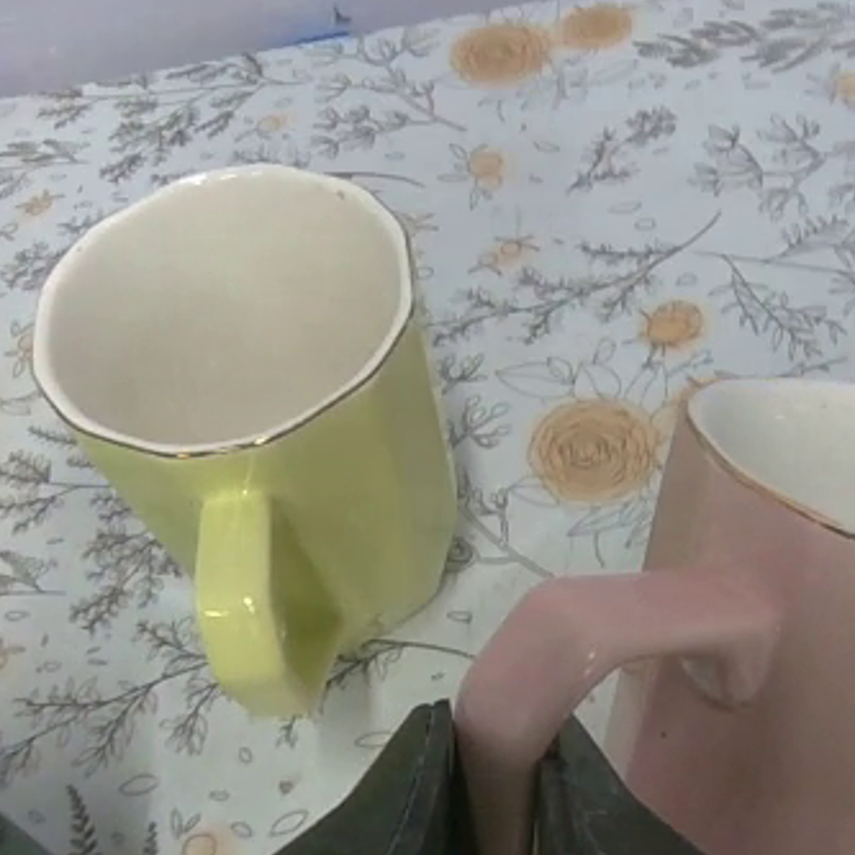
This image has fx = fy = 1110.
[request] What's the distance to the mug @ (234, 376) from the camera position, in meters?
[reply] It's 0.274 m away.
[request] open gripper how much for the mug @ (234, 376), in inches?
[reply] 2.8 in or so.
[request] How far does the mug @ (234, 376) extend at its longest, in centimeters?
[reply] Best guess, 11.8 cm.
